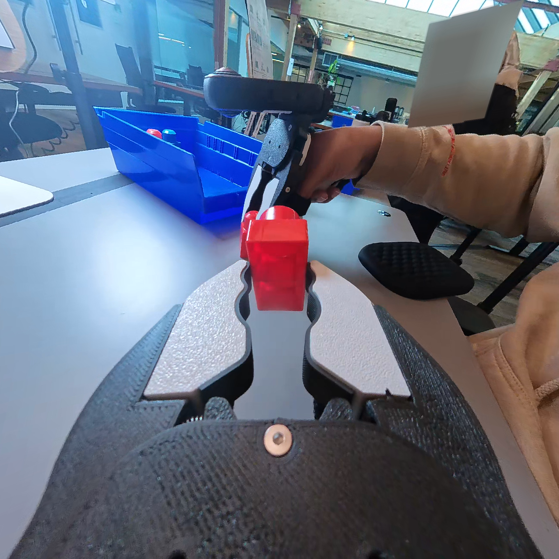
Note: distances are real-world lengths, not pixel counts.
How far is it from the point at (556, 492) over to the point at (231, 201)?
Approximately 44 centimetres.
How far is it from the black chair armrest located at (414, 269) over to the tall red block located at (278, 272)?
Approximately 30 centimetres.
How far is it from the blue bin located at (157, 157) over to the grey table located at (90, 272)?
Approximately 21 centimetres.
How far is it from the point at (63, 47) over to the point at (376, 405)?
Approximately 86 centimetres.
